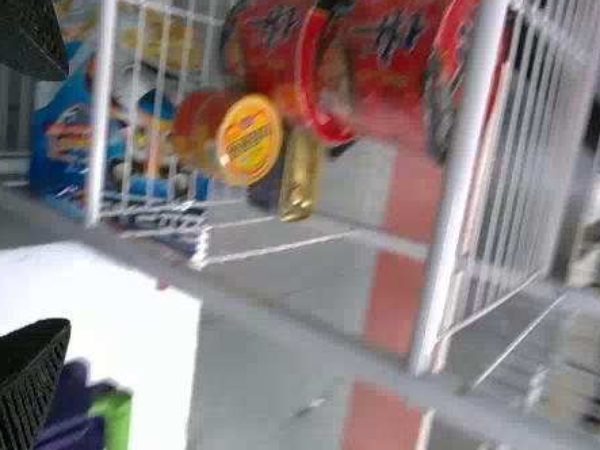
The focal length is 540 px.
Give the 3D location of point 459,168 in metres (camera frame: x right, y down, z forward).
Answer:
(0.072, -0.026, 0.245)

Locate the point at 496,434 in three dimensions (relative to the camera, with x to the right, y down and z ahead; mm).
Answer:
(94, 101, 266)

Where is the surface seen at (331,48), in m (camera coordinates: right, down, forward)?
(0.024, -0.139, 0.413)

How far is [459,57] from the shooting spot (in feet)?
1.222

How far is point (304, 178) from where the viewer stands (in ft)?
1.772

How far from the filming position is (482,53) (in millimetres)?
232

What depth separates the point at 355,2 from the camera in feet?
1.388

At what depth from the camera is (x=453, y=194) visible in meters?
0.249

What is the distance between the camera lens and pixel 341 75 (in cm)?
40.8

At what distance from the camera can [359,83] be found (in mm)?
398

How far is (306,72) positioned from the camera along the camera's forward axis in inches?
16.77

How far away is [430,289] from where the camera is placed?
26.2 cm

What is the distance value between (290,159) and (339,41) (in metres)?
0.147
